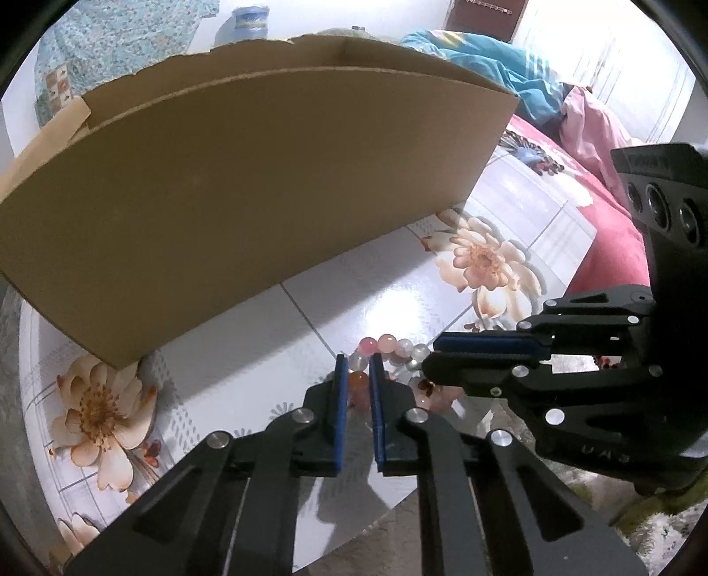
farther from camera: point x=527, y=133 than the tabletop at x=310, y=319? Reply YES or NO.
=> YES
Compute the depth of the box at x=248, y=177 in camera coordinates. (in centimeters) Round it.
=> 8 centimeters
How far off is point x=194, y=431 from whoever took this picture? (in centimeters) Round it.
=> 10 centimeters
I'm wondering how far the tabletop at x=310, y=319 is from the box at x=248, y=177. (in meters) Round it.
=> 0.08 meters
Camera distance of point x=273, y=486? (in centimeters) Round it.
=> 5 centimeters
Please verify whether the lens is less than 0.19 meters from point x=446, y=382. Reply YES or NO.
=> YES
